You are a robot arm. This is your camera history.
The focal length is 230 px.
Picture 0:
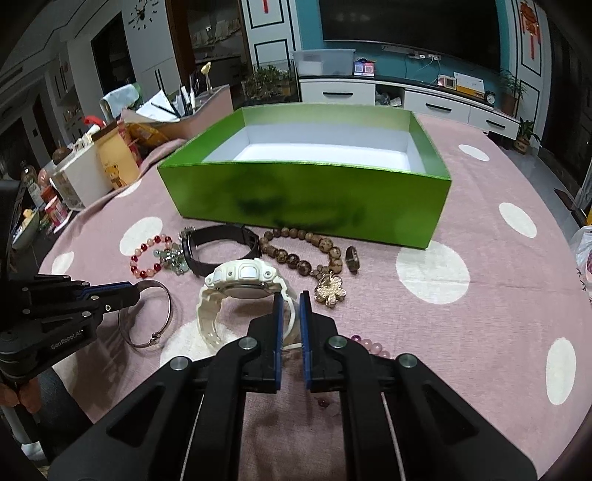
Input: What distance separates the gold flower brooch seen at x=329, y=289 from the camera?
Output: Approximately 156 mm.
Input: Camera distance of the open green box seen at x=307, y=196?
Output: Approximately 179 mm.
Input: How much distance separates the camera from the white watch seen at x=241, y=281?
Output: Approximately 122 mm.
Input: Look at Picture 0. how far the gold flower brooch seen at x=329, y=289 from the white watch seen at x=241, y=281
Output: Approximately 65 mm.
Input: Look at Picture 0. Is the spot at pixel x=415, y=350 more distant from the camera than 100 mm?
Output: Yep.
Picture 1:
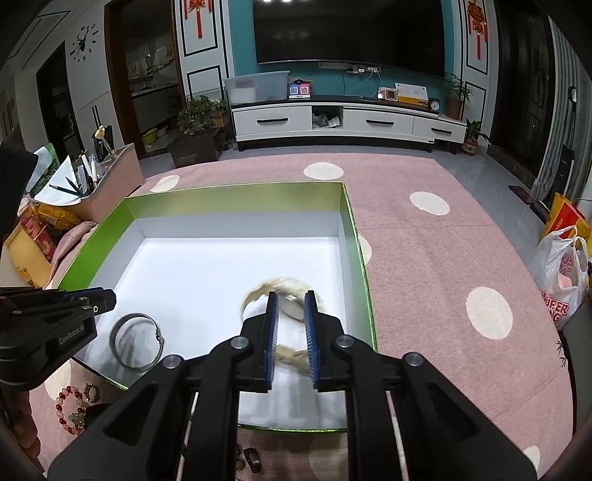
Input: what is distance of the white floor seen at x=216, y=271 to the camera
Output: Approximately 233 mm.
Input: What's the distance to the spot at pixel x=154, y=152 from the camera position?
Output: Approximately 2150 mm.
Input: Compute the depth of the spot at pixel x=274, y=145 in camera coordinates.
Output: Approximately 1721 mm.
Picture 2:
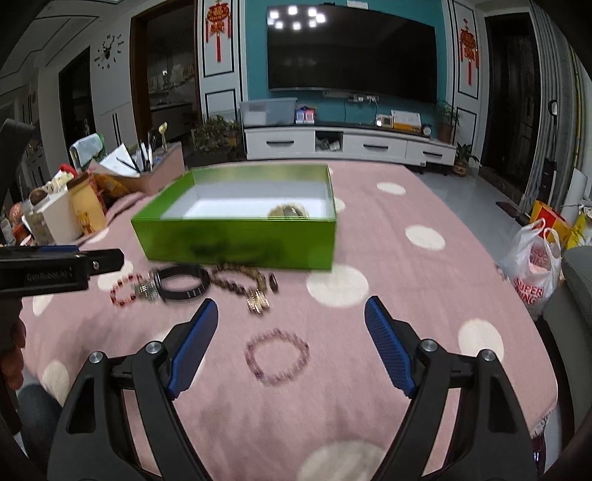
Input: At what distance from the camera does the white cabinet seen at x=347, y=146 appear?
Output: Approximately 1811 mm.
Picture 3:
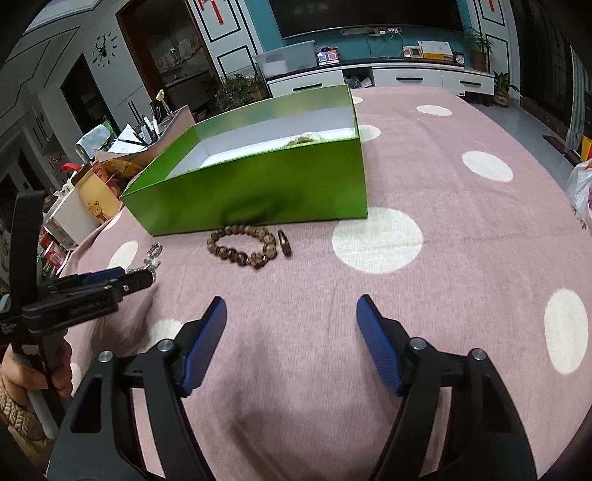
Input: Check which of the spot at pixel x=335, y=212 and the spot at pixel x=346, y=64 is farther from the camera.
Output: The spot at pixel x=346, y=64.
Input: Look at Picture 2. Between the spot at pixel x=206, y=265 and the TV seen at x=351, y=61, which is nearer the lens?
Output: The spot at pixel x=206, y=265.
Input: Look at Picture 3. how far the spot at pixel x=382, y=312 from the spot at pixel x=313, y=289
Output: Approximately 50 mm.
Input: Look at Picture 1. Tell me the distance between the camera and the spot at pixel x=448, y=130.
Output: Approximately 1484 mm.
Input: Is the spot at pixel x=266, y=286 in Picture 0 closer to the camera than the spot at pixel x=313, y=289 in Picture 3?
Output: Yep.
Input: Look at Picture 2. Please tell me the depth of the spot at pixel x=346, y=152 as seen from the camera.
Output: Approximately 1845 mm.
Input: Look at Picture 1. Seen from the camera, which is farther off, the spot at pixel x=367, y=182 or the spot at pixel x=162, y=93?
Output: The spot at pixel x=162, y=93.
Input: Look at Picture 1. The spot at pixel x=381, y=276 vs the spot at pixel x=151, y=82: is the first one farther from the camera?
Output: Nope.
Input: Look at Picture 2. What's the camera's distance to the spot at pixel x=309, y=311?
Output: Approximately 229 mm.
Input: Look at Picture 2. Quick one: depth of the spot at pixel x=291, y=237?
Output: Approximately 251 mm.
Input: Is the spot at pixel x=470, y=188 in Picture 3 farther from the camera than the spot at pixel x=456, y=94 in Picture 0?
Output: Nope.
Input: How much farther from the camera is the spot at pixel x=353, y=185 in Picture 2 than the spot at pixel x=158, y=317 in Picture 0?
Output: 336 mm.
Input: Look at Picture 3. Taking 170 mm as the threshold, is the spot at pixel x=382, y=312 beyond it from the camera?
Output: Nope.
